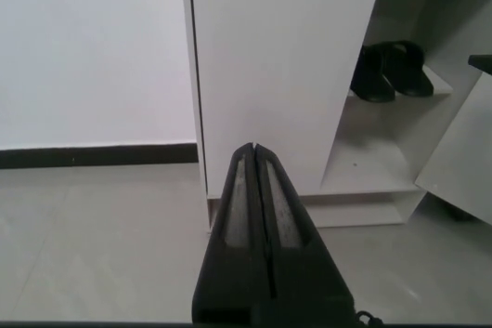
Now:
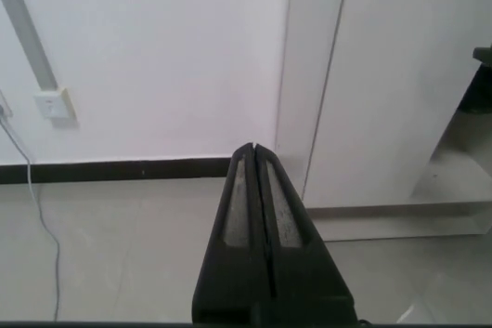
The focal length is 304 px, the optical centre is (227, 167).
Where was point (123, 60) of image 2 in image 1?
[28, 44]
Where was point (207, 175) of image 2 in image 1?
[137, 162]
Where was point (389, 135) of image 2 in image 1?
[282, 122]
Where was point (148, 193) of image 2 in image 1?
[75, 181]
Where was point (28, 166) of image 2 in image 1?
out of view
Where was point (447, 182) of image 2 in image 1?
[366, 171]
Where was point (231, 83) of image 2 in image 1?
[146, 67]
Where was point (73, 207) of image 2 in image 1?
out of view
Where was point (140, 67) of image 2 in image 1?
[47, 51]
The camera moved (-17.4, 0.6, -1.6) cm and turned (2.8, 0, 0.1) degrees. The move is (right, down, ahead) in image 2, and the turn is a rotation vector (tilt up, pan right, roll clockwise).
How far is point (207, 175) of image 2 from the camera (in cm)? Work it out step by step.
In image 1: (137, 162)
Lens distortion: small
Without the rotation = (137, 162) rotated by (-2.8, 0, -0.1) degrees = (137, 177)
Parallax in x = 137 - 207 = -70 px
Pixels from centre = 137 - 227 = -90 px
Depth = (focal length · move right - pixels from centre · move ahead) / parallax = (304 · (-17.4) - (-90) · (-1.6)) / (-70) = (-5289.6 - 144) / (-70) = -5433.6 / (-70) = 77.6 cm
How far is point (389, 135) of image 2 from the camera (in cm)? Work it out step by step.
In image 1: (282, 122)
Lens distortion: small
Without the rotation = (282, 122) rotated by (-2.8, 0, -0.1) degrees = (282, 137)
Parallax in x = 282 - 389 = -107 px
Pixels from centre = 282 - 227 = 55 px
Depth = (focal length · move right - pixels from centre · move ahead) / parallax = (304 · (-17.4) - 55 · (-1.6)) / (-107) = (-5289.6 - (-88)) / (-107) = -5201.6 / (-107) = 48.6 cm
